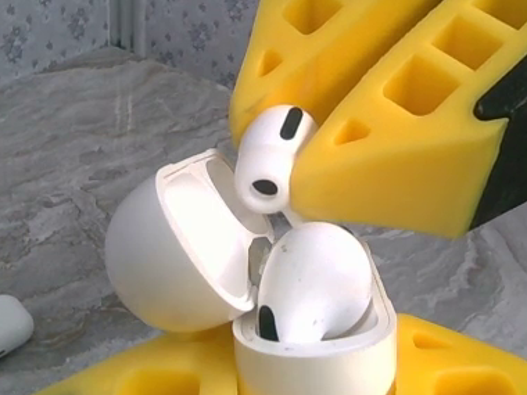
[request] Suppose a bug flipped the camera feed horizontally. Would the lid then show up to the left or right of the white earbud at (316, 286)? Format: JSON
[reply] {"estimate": "right"}
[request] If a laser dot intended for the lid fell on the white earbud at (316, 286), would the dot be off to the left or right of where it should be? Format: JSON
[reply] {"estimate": "right"}
